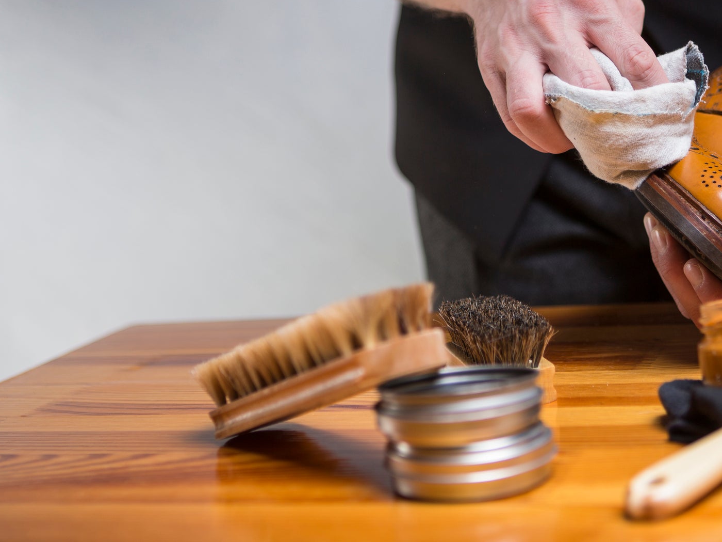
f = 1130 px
Q: I'd like to know the width of the metal polish tin at (466,434).
A: Something like 8.2 centimetres.
Q: What is the real-world size of the tin lid at (473,455) at its longest?
A: It's about 8.1 centimetres long.
Q: Looking at this photo, what's the depth of the tin lid at (473,455)?
A: The depth is 54.0 centimetres.
